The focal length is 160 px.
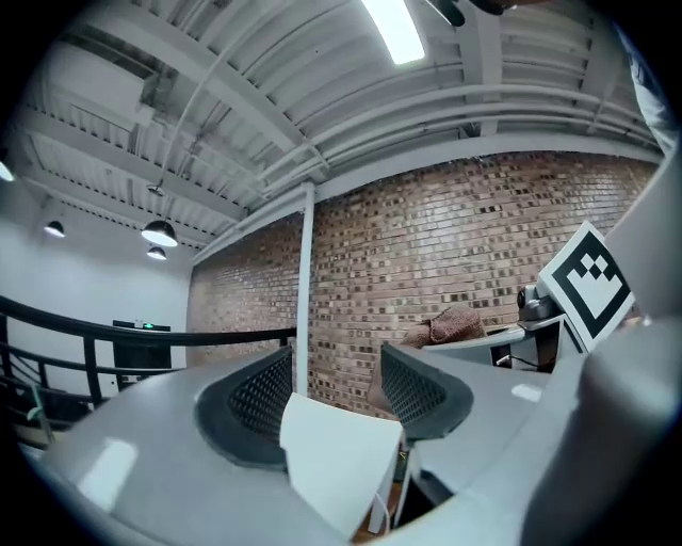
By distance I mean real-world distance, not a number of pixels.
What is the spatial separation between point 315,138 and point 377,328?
1.696m

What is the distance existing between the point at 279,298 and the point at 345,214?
1172 mm

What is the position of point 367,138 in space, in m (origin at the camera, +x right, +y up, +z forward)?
(0.225, 1.160, 1.173)

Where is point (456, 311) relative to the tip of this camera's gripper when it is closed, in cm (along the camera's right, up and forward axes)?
(10.9, 1.1, 3.2)

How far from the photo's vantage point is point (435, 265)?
1.064 metres

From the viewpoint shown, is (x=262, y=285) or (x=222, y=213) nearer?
(x=262, y=285)

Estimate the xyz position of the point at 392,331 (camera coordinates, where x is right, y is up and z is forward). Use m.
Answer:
(0.376, -0.446, 1.113)

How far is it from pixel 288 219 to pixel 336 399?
2088 mm

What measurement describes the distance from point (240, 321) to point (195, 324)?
2765mm

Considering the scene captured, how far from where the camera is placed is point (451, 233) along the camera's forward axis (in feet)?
3.420

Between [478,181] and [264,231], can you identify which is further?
[264,231]

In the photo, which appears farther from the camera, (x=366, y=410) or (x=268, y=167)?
(x=268, y=167)

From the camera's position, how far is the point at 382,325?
3.814 ft

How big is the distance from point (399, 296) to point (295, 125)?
1972 millimetres

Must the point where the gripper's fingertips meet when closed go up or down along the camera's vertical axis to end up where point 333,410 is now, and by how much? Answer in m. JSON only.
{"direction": "down", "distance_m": 0.500}

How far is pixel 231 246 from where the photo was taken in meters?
2.809

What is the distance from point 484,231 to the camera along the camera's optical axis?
36.13 inches

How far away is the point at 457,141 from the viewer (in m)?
1.086

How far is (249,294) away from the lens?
211.1 centimetres

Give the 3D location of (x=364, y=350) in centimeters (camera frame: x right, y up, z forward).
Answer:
(18.5, -62.6, 118.1)

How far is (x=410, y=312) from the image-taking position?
42.52 inches

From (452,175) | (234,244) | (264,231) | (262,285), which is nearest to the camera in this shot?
(452,175)

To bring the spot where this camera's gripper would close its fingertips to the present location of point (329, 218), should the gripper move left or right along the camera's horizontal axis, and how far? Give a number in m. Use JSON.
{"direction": "left", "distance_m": 0.129}

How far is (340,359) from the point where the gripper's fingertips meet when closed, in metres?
1.348

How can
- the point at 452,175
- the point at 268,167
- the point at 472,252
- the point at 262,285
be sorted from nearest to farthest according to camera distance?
the point at 472,252
the point at 452,175
the point at 268,167
the point at 262,285

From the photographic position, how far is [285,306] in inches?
67.19

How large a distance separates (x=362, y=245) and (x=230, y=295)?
2408 millimetres
